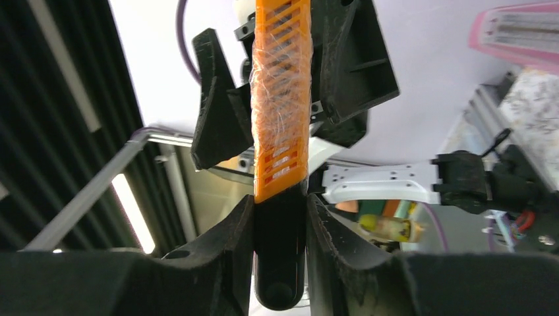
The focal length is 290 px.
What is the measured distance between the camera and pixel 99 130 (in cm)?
209.2

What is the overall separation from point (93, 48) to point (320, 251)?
243.2 centimetres

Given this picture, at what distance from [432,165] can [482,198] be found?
8.6 cm

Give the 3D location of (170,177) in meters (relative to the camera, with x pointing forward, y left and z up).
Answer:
(3.104, 1.219, -0.177)

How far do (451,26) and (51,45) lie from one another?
203.8cm

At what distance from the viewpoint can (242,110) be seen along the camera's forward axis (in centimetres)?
22.5

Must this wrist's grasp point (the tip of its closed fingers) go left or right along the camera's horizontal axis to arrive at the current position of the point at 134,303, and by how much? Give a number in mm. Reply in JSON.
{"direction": "left", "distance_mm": 16}

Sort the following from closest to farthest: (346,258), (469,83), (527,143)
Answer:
(346,258), (527,143), (469,83)

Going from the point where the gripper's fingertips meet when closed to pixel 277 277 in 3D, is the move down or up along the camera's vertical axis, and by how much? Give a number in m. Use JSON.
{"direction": "down", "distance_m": 0.031}

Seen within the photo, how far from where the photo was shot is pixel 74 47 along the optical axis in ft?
5.97

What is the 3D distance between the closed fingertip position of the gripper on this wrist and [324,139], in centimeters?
24.1

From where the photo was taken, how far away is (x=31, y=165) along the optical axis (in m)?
1.63

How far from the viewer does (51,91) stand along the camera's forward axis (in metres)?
1.68

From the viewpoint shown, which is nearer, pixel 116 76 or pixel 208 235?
pixel 208 235

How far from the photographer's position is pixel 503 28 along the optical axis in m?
0.30

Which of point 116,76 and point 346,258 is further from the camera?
point 116,76

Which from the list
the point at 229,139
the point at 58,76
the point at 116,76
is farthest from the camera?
the point at 116,76

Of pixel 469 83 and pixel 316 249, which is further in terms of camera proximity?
pixel 469 83

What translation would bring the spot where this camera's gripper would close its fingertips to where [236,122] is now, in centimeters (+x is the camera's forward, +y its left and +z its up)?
(6.6, 3.4, 4.7)

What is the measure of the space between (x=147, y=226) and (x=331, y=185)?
9.221ft

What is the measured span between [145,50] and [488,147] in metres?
0.84

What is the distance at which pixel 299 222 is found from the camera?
0.12 m

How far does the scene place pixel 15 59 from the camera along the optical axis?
1.48 meters

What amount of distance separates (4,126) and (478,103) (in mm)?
2073

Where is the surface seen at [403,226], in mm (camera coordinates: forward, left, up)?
(870, -370, -201)

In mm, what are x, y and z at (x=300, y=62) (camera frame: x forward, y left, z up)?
(119, -8, 41)

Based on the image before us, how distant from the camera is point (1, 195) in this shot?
4.888ft
